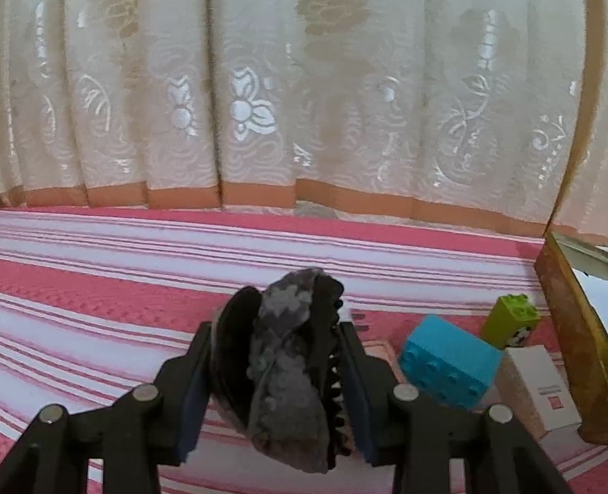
Query: Between the spot at (342, 19) and the dark toothed hair clip at (285, 364), what's the distance (cm)? Use a full sentence.
Result: The 3D distance between the spot at (342, 19) and the dark toothed hair clip at (285, 364) comes to 35 cm.
Query: Between the spot at (275, 66) and the spot at (512, 321), what's the distance (cm)? Use a full sentence.
Result: The 3D distance between the spot at (275, 66) and the spot at (512, 321) comes to 32 cm.
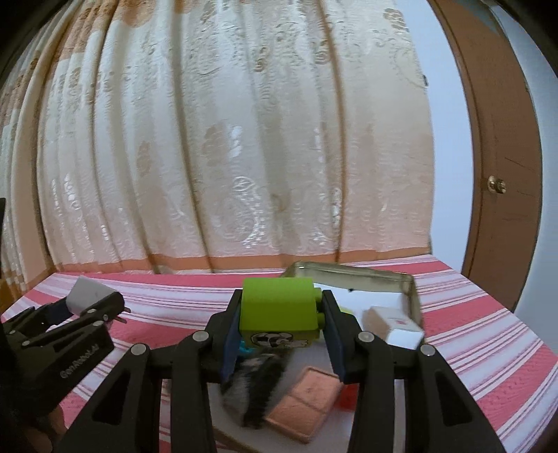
Query: Between the green brick at (279, 314) and the small white box at (391, 322), what's the distance (cm)? Use a full sentence.
Result: The 3D distance between the green brick at (279, 314) and the small white box at (391, 322) comes to 15 cm.
Query: Between the spot at (243, 77) and the tin at (349, 270), what's the distance (cm)? Use a full sentence.
Result: The 3D distance between the spot at (243, 77) and the tin at (349, 270) comes to 39 cm.
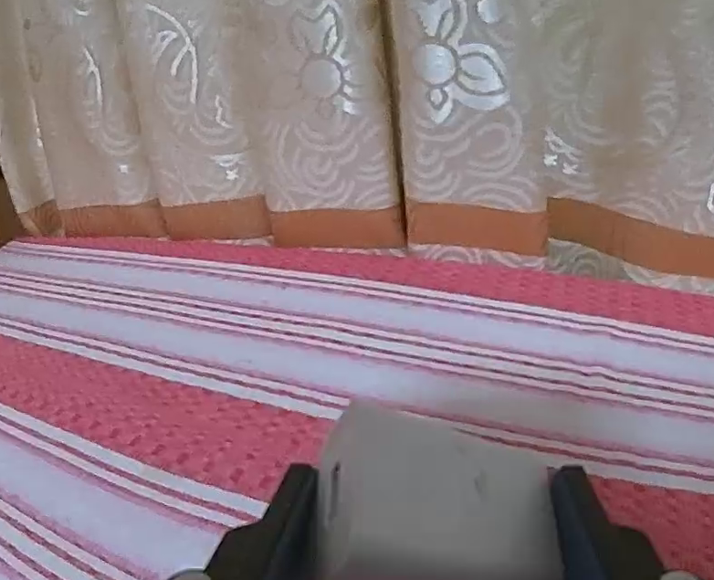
Query: Between the striped cloth at (87, 408) and the white block at (438, 518), what's the distance (cm)? Use a full sentence.
Result: The 3D distance between the striped cloth at (87, 408) and the white block at (438, 518) comes to 22 cm.
Query: Between the spot at (180, 81) and the spot at (497, 169), what's the distance (cm)? Use a full sentence.
Result: The 3D distance between the spot at (180, 81) and the spot at (497, 169) comes to 22 cm.
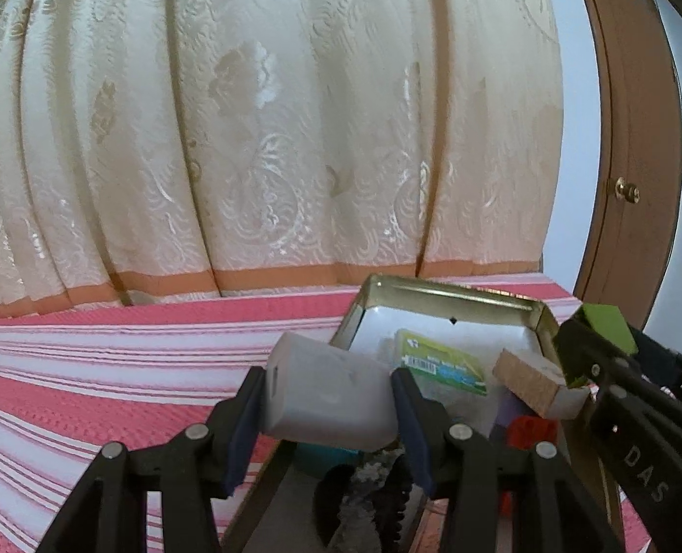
Query: Between the white block at (325, 396) and the striped cloth at (91, 366), what's the distance (cm)? Use a full sentence.
Result: The 3D distance between the white block at (325, 396) and the striped cloth at (91, 366) comes to 30 cm.
Query: Between the spot at (118, 417) and the spot at (576, 209), what's the distance (cm)? Use a full sentence.
Result: The 3D distance between the spot at (118, 417) and the spot at (576, 209) comes to 82 cm.
